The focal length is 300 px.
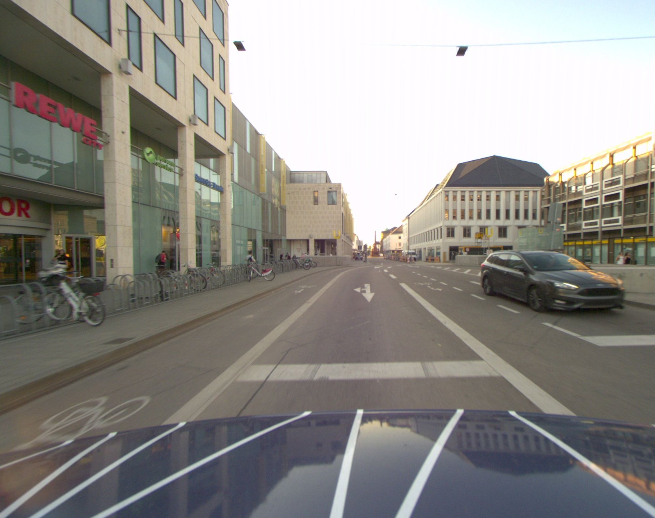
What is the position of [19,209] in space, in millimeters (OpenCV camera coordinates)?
(-13977, -2237, 15396)

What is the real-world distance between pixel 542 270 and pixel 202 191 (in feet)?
85.3

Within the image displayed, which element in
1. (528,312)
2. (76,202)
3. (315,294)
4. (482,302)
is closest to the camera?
(528,312)

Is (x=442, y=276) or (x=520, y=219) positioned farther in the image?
(x=520, y=219)

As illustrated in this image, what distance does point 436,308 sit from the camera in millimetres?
8008

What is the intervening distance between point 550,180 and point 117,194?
48.0 metres

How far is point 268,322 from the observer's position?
7503mm

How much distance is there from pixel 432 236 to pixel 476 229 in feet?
37.1

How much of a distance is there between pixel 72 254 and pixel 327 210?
128 ft

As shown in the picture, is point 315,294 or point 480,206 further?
point 480,206

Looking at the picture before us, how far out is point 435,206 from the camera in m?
56.6

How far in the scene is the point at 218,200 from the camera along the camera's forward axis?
2954cm

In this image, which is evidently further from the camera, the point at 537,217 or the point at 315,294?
the point at 537,217

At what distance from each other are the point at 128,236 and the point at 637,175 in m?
42.1

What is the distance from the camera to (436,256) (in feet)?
172

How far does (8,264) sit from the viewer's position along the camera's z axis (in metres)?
15.4

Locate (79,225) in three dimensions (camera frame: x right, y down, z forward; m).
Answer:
(-13.40, -1.84, 17.98)

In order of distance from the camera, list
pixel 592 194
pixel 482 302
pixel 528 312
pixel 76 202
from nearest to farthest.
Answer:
1. pixel 528 312
2. pixel 482 302
3. pixel 76 202
4. pixel 592 194

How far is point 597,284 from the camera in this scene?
5630mm

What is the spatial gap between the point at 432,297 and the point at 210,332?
6.94 m

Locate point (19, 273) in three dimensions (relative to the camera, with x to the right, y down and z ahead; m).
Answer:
(-16.99, 0.86, 18.65)

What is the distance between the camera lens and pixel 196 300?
11055mm

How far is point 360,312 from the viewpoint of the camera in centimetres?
810
